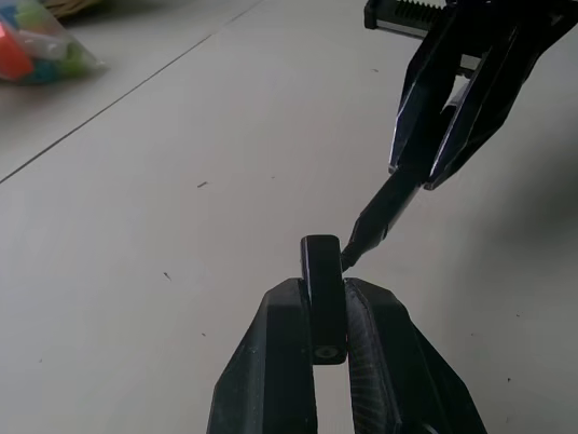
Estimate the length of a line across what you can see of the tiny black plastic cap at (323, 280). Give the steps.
Real size ≈ 3.1 cm
Edges: (318, 235), (333, 364)
Size in the image = √((333 - 318)² + (364 - 235)²) = 130 px
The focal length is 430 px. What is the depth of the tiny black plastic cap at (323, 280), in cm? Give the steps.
Distance from the camera = focal length × real size / size in the image = 430 × 3.1 / 130 = 10.3 cm
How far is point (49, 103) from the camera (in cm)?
27.8
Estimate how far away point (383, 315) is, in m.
0.077
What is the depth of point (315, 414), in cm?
6.0
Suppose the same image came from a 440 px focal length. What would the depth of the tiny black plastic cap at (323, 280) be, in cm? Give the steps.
Distance from the camera = focal length × real size / size in the image = 440 × 3.1 / 130 = 10.5 cm
